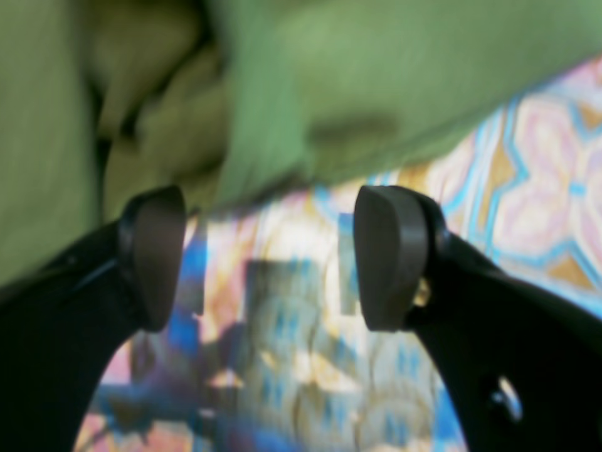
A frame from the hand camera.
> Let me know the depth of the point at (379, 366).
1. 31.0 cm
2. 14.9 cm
2.
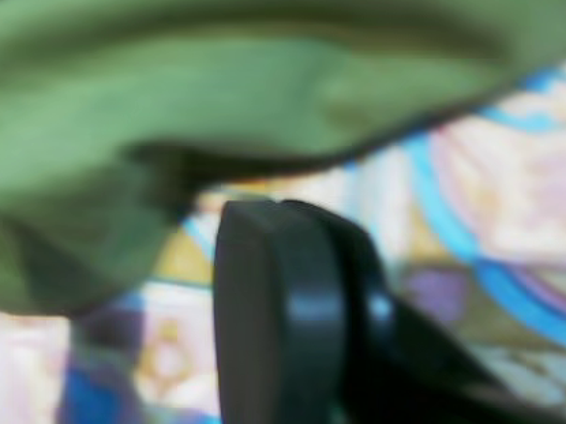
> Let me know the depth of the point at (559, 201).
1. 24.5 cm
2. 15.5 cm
2.
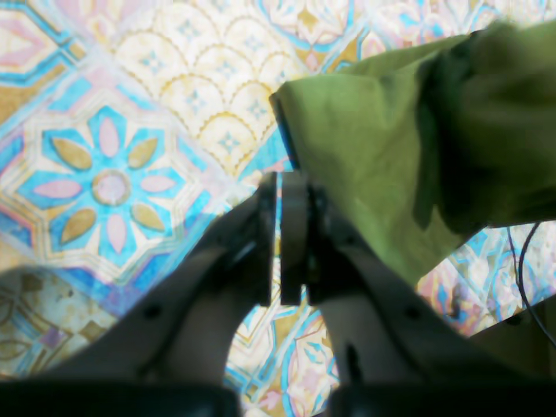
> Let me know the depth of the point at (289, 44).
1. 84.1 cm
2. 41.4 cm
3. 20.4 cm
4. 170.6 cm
3.
